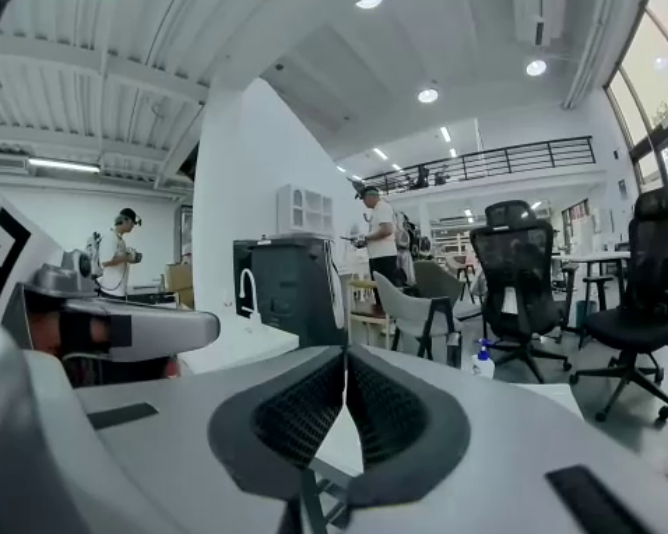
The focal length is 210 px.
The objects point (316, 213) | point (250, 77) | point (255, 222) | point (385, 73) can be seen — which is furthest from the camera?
point (385, 73)

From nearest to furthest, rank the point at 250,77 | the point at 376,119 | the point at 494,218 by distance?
the point at 494,218, the point at 250,77, the point at 376,119

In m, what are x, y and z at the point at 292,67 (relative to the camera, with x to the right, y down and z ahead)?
(-1.088, -4.854, 3.888)

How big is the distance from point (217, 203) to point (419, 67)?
18.565ft

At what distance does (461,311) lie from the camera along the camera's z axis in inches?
56.08

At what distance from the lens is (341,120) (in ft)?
19.814

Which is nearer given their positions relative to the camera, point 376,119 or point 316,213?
point 316,213

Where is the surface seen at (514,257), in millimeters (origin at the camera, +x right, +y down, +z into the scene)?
(1014, -30, 963)

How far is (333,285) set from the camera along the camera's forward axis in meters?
1.708

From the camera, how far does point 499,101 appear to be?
3438 mm

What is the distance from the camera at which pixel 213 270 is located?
1.391 meters

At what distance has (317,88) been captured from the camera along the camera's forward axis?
183.82 inches

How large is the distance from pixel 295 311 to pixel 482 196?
530.6cm

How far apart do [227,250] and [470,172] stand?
5.884 m

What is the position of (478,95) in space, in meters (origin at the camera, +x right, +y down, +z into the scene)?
(3.641, -4.259, 3.651)

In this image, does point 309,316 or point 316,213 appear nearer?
point 309,316

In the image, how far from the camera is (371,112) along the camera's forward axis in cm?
556.9

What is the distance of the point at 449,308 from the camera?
1.051 meters

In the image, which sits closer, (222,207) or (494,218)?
(494,218)

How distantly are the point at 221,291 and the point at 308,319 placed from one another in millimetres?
648

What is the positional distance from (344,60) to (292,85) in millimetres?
1573

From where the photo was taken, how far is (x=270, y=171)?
2703 mm

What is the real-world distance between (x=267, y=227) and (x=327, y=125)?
18.351 ft
